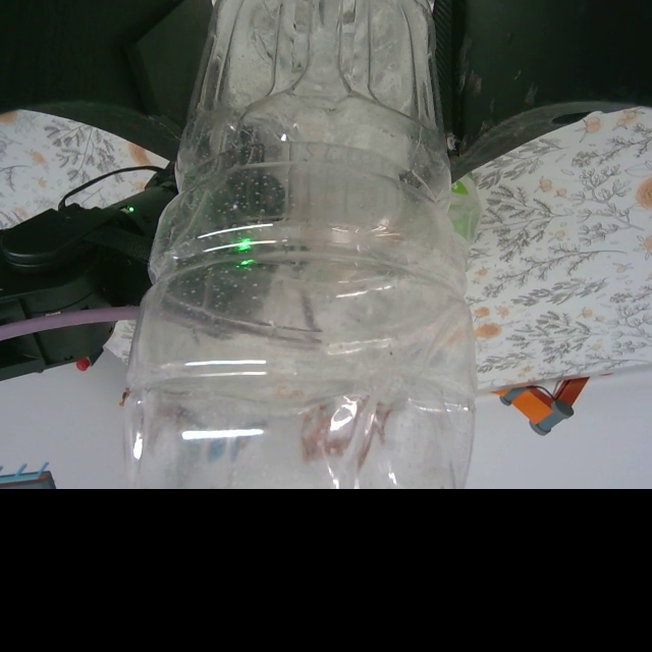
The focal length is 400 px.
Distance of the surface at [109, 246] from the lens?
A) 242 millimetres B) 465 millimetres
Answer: A
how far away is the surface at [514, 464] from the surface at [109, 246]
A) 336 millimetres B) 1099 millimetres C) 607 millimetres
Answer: C
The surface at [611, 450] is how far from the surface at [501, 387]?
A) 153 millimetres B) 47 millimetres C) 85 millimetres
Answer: A
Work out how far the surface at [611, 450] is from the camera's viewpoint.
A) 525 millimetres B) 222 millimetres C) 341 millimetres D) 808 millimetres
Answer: A
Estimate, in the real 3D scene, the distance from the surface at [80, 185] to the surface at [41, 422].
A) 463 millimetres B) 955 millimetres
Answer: A
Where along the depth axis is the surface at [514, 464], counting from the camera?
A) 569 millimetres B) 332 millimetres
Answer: A
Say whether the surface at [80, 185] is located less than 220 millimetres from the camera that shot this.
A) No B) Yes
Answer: A
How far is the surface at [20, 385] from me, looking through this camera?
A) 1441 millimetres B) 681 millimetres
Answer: B
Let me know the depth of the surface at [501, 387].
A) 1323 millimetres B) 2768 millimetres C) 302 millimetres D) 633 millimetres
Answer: D
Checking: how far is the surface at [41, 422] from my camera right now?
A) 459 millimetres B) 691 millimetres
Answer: B
